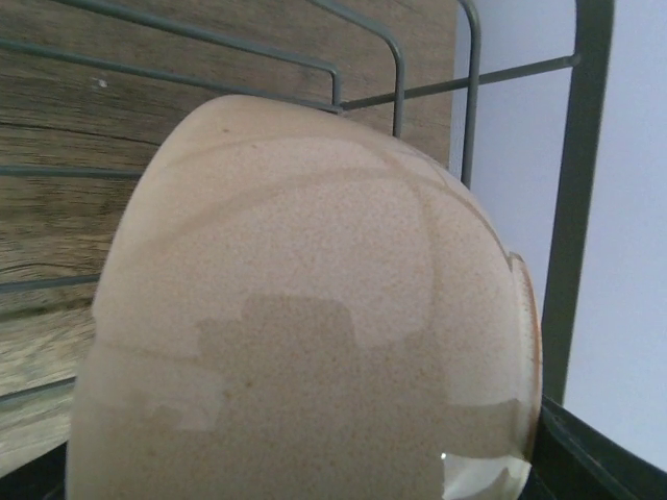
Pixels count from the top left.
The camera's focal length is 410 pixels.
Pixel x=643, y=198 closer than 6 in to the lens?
No.
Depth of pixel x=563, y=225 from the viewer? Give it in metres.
0.129 m.
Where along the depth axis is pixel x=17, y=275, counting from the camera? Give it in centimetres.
12.1 cm.
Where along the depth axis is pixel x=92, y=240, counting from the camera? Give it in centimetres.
13.4 cm.
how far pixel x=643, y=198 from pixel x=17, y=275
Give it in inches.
13.0 in.
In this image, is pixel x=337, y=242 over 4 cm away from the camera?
Yes.
